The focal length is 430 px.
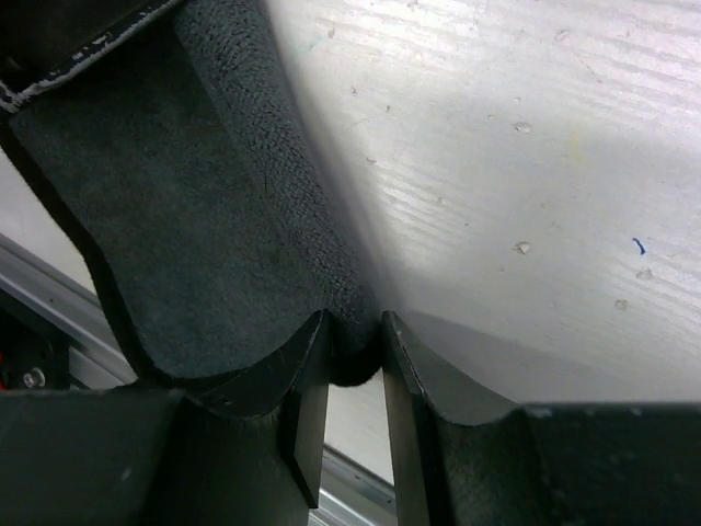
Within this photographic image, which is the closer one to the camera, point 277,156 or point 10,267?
point 277,156

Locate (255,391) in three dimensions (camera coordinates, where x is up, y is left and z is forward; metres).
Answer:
(-0.022, 0.019, 0.079)

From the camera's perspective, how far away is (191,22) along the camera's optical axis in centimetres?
14.0

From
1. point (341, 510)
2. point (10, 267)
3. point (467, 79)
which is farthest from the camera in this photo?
point (10, 267)

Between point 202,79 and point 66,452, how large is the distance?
14.4 cm

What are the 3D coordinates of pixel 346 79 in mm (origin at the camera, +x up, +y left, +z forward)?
(65, 4, 145)

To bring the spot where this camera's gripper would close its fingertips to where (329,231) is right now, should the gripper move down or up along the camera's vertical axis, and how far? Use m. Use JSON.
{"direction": "up", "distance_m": 0.031}

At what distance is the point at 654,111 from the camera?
110mm

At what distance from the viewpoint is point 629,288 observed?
0.123 meters

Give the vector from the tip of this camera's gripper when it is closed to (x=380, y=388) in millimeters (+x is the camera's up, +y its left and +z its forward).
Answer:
(-29, -10, 23)

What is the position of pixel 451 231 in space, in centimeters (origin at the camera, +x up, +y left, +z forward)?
(1.3, -3.0, 14.2)

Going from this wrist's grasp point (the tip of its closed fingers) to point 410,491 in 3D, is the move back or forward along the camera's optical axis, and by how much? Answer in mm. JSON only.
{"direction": "back", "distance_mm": 70}

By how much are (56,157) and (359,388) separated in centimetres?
15.7

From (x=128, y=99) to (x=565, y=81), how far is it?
0.151 meters

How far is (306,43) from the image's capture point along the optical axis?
149 millimetres

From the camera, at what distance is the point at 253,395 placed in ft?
0.252

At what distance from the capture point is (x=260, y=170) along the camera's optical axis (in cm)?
14.7

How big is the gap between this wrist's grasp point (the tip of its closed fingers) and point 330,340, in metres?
0.011

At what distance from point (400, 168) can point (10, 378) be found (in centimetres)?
32.3

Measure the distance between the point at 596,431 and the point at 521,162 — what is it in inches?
4.29

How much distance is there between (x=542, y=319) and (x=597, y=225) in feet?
0.109

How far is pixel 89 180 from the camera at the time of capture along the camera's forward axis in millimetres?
177

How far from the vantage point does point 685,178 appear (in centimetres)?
11.0

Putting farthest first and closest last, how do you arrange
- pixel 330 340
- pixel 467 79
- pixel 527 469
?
pixel 330 340, pixel 467 79, pixel 527 469

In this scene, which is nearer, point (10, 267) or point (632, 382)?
point (632, 382)

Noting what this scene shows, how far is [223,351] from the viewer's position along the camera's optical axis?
7.12 inches

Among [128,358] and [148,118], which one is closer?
[148,118]
